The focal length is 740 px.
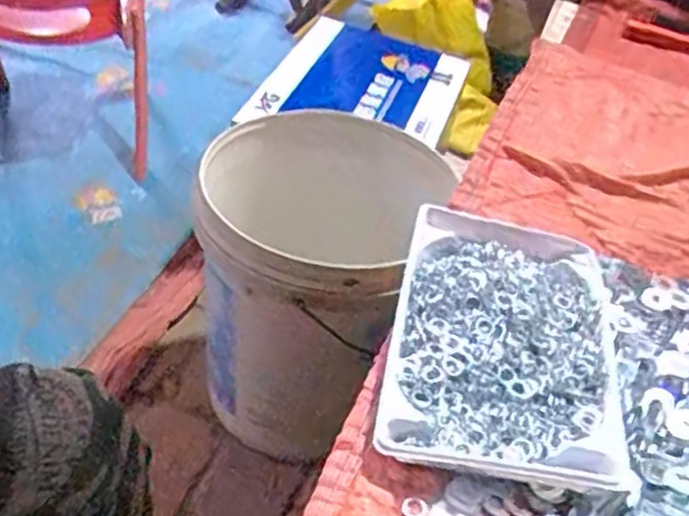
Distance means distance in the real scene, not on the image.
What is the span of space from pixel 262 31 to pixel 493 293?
3.628 feet

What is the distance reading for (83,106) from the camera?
1273 millimetres

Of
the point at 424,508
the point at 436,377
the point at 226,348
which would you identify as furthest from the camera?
the point at 226,348

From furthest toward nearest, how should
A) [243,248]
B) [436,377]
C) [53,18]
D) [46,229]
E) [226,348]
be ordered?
[46,229]
[53,18]
[226,348]
[243,248]
[436,377]

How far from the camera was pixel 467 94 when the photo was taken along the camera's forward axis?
127.6 cm

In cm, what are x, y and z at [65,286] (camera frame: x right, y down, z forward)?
(-42.2, 4.3, 110.4)

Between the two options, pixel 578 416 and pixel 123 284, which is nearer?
pixel 578 416

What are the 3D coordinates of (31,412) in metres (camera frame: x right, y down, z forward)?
(-0.166, 0.082, 0.387)

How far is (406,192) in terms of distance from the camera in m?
0.876

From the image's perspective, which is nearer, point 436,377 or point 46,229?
point 436,377

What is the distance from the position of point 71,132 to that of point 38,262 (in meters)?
0.247

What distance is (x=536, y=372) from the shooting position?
1.651ft

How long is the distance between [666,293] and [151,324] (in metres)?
0.714

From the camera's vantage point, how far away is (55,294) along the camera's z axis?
109.1 cm

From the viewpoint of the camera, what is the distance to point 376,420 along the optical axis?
47.1 centimetres

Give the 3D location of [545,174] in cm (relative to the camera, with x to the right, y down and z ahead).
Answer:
(17.9, -7.5, 67.2)

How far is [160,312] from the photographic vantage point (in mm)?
1077

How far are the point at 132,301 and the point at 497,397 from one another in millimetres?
730

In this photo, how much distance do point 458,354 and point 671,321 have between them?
18.5 cm

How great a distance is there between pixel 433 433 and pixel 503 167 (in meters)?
0.301

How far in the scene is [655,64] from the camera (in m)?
0.805

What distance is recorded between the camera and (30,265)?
3.651ft

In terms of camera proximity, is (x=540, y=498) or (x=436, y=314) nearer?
(x=540, y=498)
